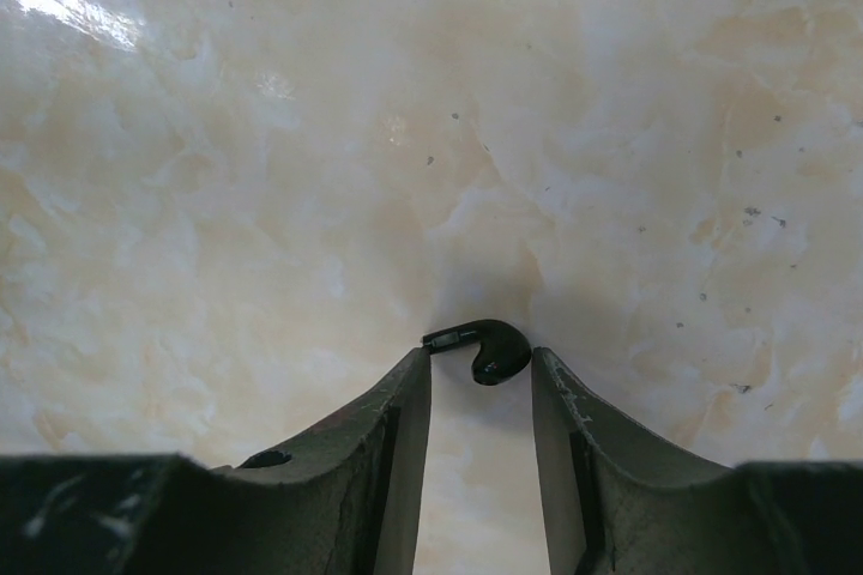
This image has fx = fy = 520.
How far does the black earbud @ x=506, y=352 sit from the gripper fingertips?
0.8 cm.
